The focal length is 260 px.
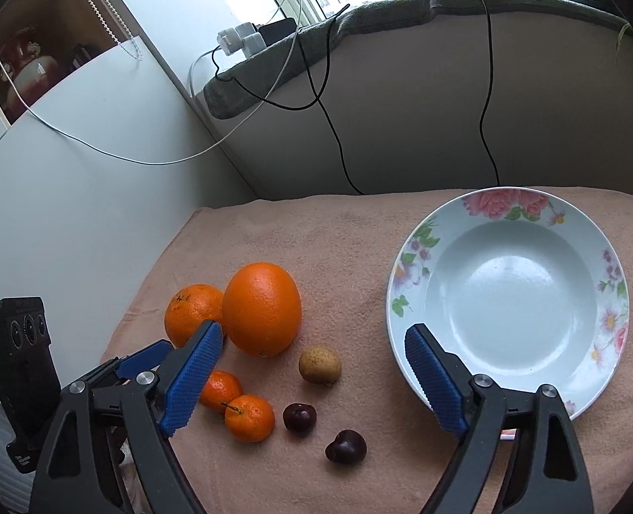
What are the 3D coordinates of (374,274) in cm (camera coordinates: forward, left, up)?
(21.6, -4.8, -1.5)

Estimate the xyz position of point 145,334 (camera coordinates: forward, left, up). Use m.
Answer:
(0.309, 0.245, -0.112)

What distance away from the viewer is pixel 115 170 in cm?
32.6

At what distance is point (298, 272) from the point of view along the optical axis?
0.845ft

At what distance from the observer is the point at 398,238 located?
0.752 ft

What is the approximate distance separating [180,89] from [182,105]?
36 mm

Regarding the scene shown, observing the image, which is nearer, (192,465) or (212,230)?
(192,465)

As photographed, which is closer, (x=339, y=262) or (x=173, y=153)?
(x=339, y=262)

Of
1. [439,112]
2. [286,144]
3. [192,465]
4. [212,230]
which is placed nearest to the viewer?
[192,465]

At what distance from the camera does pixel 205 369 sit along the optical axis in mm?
90

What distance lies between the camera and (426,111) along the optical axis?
0.968 ft

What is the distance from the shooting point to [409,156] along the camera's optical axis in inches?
14.29

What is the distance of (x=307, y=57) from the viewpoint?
29.1cm

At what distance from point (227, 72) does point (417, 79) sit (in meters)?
0.310

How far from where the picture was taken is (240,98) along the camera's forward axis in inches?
15.21

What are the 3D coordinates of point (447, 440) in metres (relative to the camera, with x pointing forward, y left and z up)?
(0.116, -0.079, -0.110)

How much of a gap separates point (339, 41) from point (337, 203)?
22.0cm

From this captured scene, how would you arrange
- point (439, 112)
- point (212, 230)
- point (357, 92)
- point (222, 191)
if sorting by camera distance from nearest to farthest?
point (439, 112) < point (357, 92) < point (212, 230) < point (222, 191)

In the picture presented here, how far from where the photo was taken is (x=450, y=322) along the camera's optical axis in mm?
159

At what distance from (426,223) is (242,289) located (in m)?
0.146

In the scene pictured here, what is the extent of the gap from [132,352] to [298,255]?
0.933 feet

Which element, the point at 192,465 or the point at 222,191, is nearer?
the point at 192,465

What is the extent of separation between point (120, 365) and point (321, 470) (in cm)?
17.4
